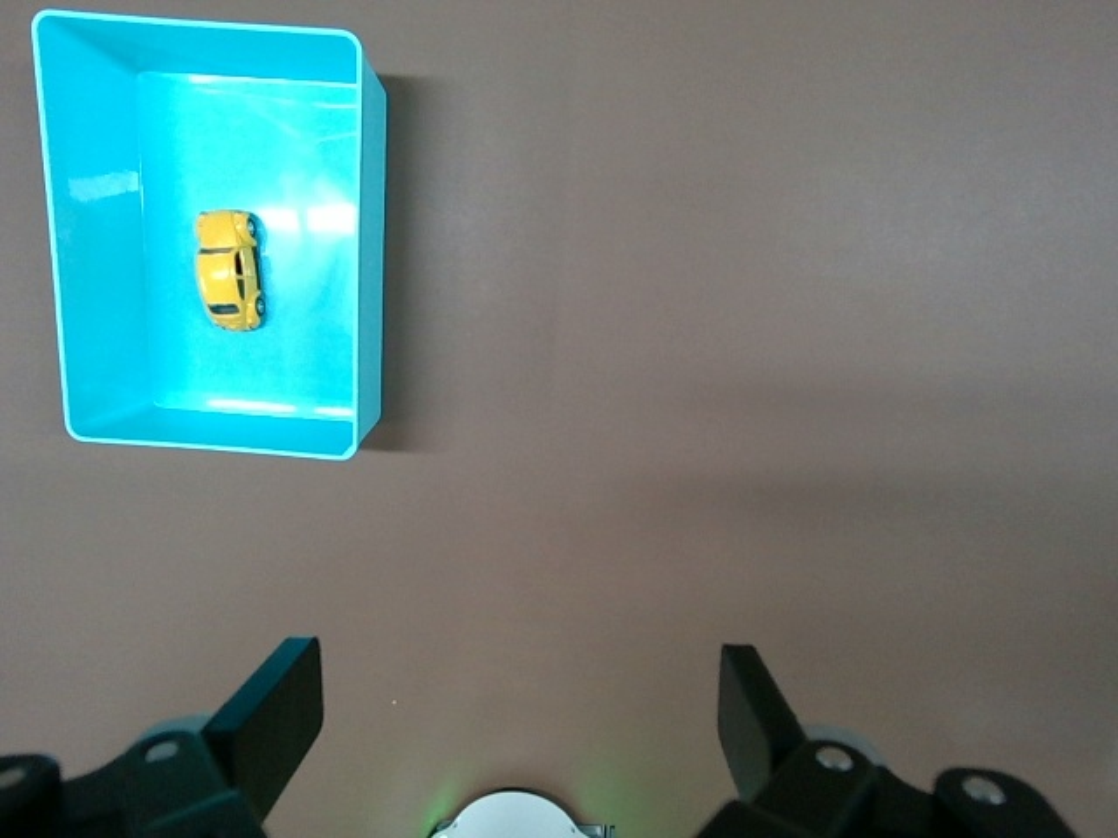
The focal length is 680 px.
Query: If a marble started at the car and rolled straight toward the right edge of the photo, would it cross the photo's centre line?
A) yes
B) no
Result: A) yes
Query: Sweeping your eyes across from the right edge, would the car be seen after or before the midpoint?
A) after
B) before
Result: A) after
